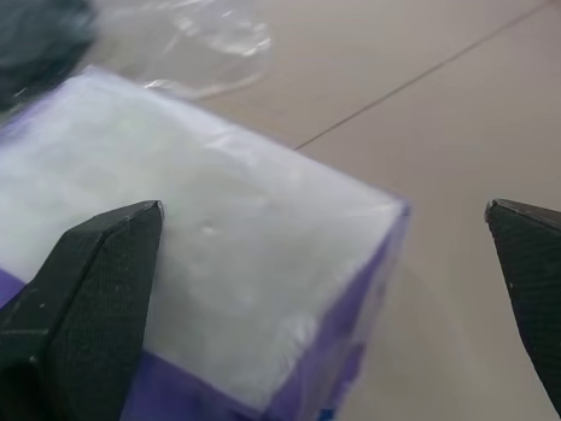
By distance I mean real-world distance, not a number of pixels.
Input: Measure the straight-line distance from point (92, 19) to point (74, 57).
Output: roughly 2.8 centimetres
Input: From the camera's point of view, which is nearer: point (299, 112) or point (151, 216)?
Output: point (151, 216)
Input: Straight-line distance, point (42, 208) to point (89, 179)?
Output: roughly 1.2 centimetres
